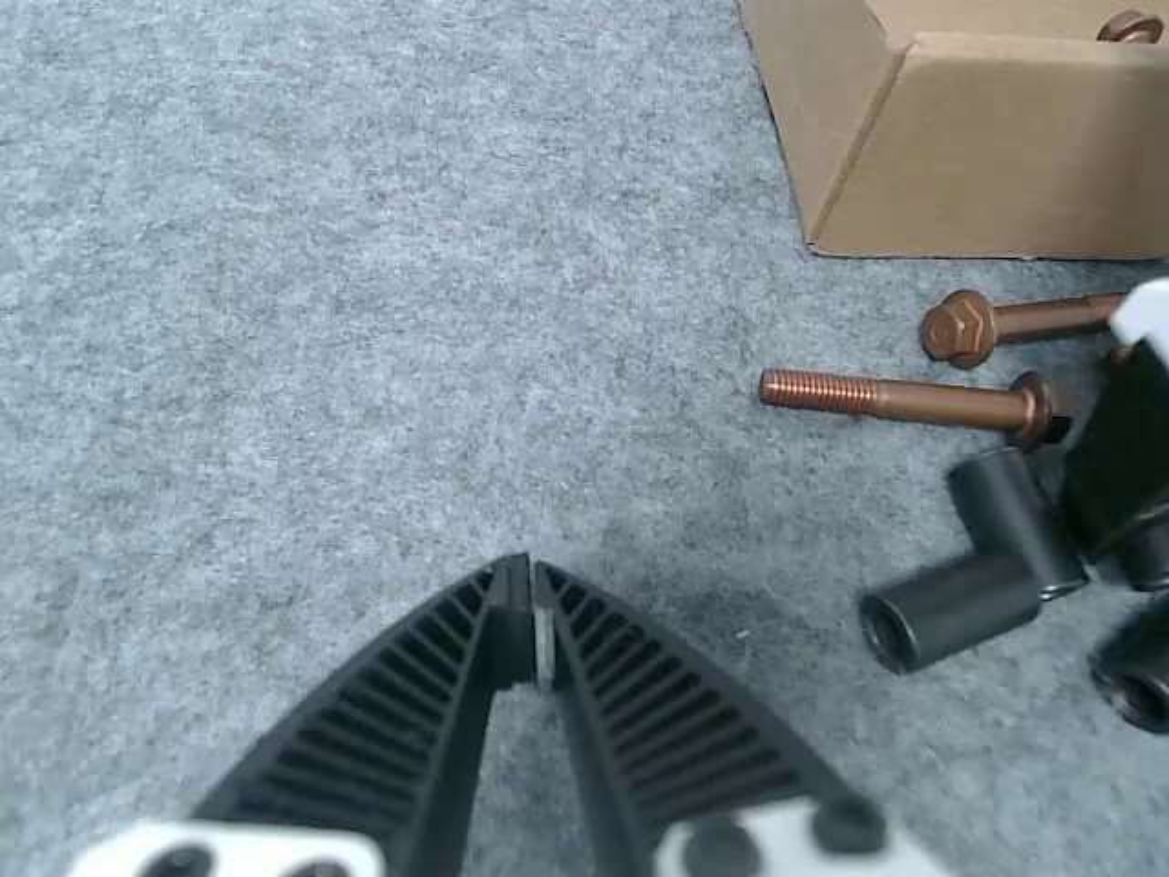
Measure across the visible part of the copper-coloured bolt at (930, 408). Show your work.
True size: about 7.1 cm
Opposite edges: (777, 407), (1069, 409)
Apparent size = sqrt((1069 - 777)^2 + (409 - 407)^2) = 292 px
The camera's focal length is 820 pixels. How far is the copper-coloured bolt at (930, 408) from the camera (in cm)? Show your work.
Distance = focal length * true size / apparent size = 820 * 7.1 / 292 = 19.9 cm
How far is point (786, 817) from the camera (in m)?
0.08
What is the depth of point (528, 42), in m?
0.27
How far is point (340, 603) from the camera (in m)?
0.18
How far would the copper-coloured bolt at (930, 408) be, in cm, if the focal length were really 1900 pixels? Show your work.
Distance = focal length * true size / apparent size = 1900 * 7.1 / 292 = 46.2 cm
